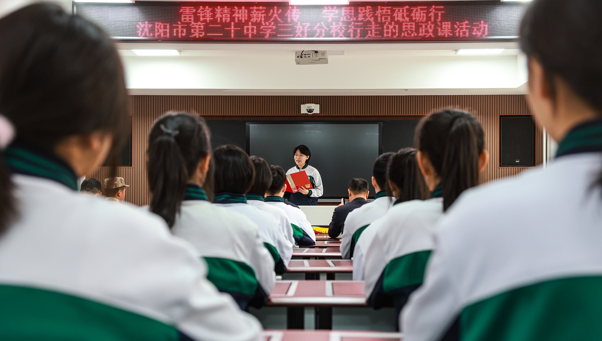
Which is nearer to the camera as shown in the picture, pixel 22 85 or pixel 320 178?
pixel 22 85

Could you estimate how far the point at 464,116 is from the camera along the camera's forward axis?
1404 mm

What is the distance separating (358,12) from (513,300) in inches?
131

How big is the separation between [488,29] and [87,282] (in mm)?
3669

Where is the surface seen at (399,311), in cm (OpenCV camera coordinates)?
(33, 48, 151)

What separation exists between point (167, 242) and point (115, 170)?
331 mm

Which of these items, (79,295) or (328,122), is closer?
(79,295)

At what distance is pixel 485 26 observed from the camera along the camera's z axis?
3.53 m

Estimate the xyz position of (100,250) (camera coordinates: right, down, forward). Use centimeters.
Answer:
(-25, 10, 56)

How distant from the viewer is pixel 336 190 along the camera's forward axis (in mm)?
7523

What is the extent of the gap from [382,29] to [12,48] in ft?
10.8

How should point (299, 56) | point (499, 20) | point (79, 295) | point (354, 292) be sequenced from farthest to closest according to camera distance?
point (299, 56)
point (499, 20)
point (354, 292)
point (79, 295)

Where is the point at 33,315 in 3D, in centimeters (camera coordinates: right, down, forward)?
(-33, 18, 55)

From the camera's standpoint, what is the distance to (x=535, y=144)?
7.36 metres

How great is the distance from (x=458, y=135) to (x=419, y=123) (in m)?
0.16

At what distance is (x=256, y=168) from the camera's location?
3264mm

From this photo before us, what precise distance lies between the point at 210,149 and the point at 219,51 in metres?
4.70

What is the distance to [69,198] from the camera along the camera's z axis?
59cm

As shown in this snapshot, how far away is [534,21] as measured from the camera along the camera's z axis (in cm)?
62

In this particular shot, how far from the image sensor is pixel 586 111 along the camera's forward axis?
0.61 meters

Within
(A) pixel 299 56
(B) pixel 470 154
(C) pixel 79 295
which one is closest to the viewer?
(C) pixel 79 295

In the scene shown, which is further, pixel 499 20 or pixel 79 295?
pixel 499 20

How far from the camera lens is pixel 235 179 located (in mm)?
2221
